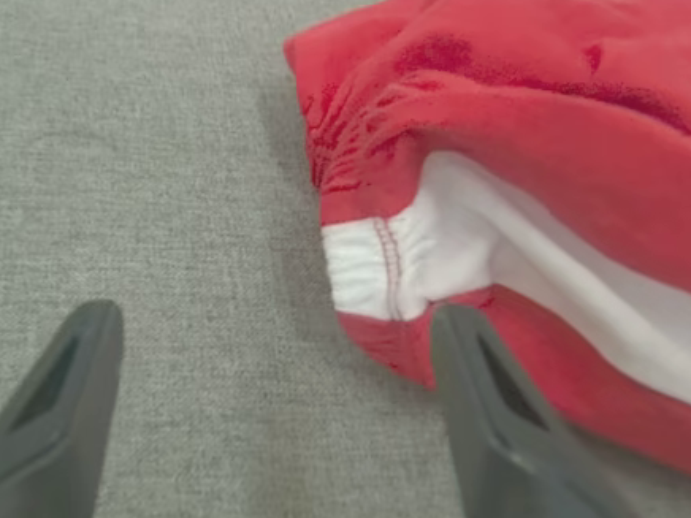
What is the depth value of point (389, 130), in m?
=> Point (389, 130) sits about 0.152 m away.
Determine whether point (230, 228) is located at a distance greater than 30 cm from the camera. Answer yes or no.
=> no
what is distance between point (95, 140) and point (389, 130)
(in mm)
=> Estimated: 88 mm.
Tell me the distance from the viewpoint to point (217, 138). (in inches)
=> Somewhere near 8.3 in.
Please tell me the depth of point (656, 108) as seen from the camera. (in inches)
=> About 7.0 in.
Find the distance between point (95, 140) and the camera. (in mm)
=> Somewhere near 199 mm.
